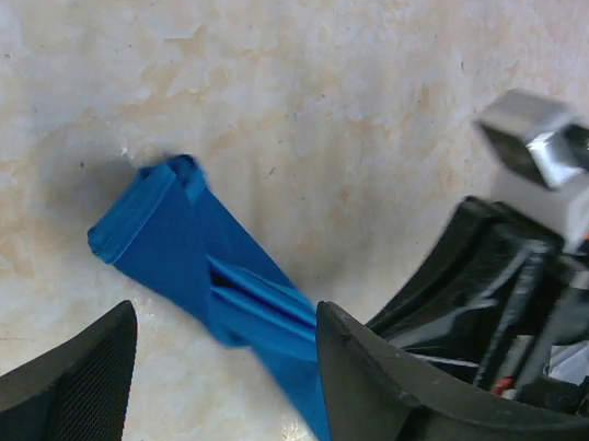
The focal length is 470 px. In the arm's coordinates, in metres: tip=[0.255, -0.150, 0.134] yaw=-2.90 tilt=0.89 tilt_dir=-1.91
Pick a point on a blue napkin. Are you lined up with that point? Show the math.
Blue napkin: at (169, 235)
Going straight down, the gripper lands at: (107, 263)
Gap right in the picture ≈ 0.030 m
Gap up in the picture ≈ 0.012 m
Picture right, in the arm's axes = (cos(yaw), sin(yaw)) = (cos(-2.90), sin(-2.90)) = (-0.971, -0.239)
Picture up, in the arm's axes = (-sin(yaw), cos(yaw)) = (0.239, -0.971)
Move = gap right × picture right + gap up × picture up = 0.030 × (-0.971, -0.239) + 0.012 × (0.239, -0.971) = (-0.026, -0.019) m
Goal = tip + move = (0.255, -0.150) + (-0.026, -0.019) = (0.229, -0.169) m
Length of the move = √((-0.026)² + (-0.019)²) = 0.032 m
Lined up (within 0.02 m)? 0.032 ≥ 0.02, so no
